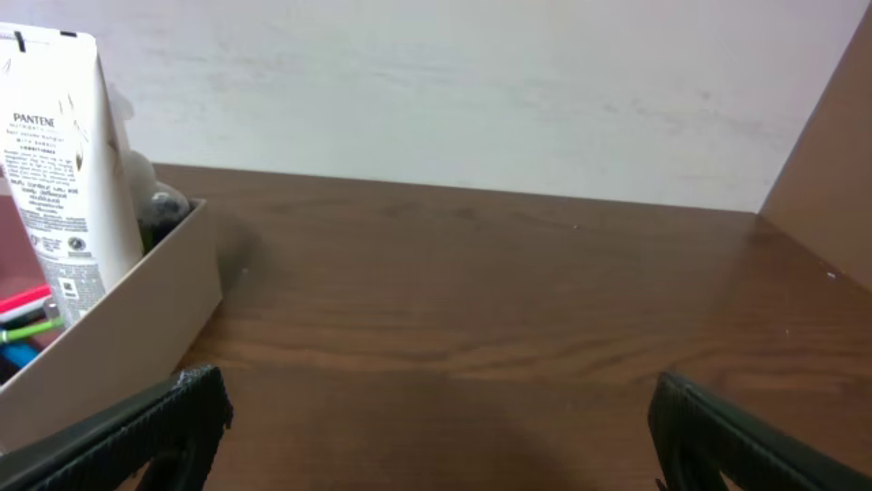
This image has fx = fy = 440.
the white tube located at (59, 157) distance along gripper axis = 13.8cm
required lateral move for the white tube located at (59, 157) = left
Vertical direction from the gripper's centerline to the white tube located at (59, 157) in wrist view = up
